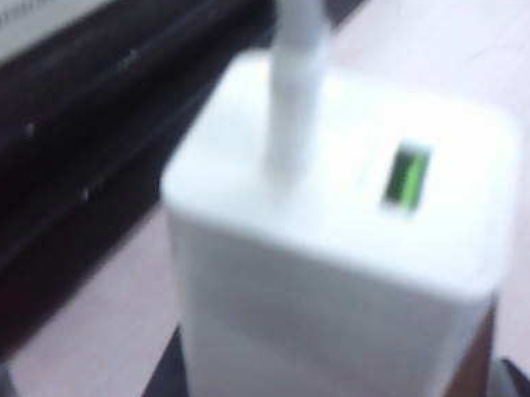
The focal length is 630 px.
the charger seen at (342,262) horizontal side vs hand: right
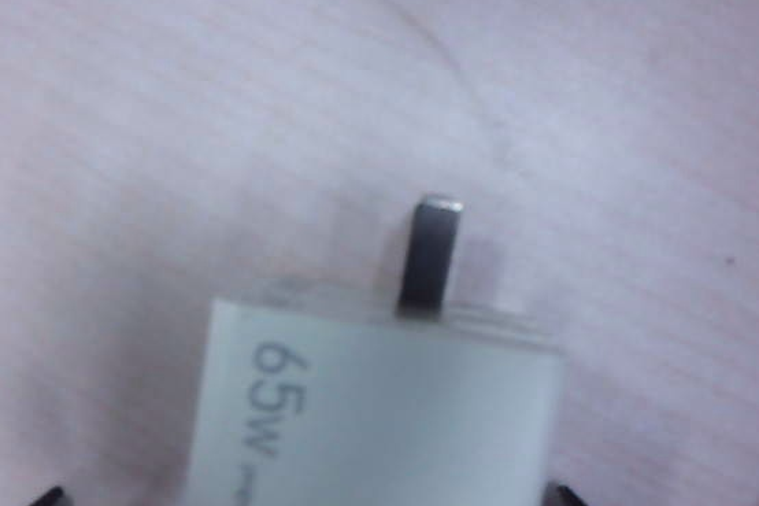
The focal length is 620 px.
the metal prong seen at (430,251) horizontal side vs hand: right
